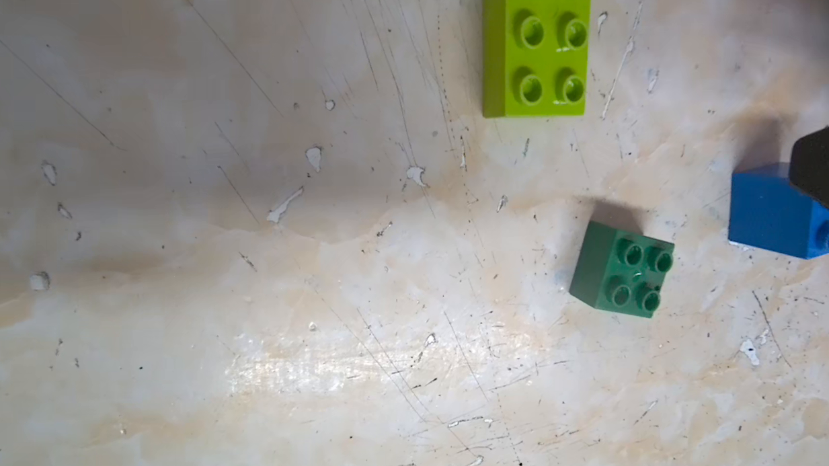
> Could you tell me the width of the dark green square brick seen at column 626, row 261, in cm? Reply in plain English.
The dark green square brick seen at column 626, row 261: about 3.6 cm.
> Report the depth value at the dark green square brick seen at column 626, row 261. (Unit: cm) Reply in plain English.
The depth is 17.8 cm.
